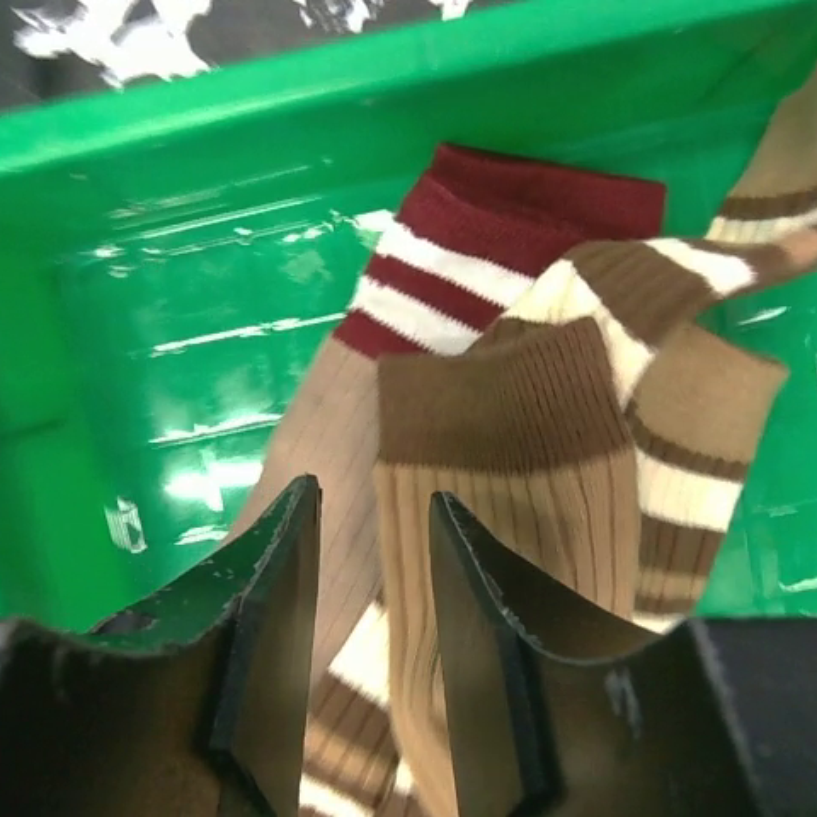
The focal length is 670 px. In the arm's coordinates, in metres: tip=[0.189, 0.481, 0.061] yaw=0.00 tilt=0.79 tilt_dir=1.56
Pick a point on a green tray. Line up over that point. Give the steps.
Green tray: pixel (94, 288)
Going straight down, the gripper lands at: (368, 482)
Offset right in the image ≈ -0.078 m
Offset up in the image ≈ 0.052 m
Image right, in the arm's axes = (cos(yaw), sin(yaw)) = (cos(0.00), sin(0.00)) = (1.000, 0.000)
Image up, in the arm's axes = (-sin(yaw), cos(yaw)) = (0.000, 1.000)
Move = offset right · image right + offset up · image up = -0.078 · (1.000, 0.000) + 0.052 · (0.000, 1.000) = (-0.078, 0.052) m
New position = tip + move = (0.189, 0.481) + (-0.078, 0.052) = (0.111, 0.533) m
Length of the move = √((-0.078)² + 0.052²) = 0.094 m
Lined up before the move (within 0.02 m)? 0.094 ≥ 0.02, so no
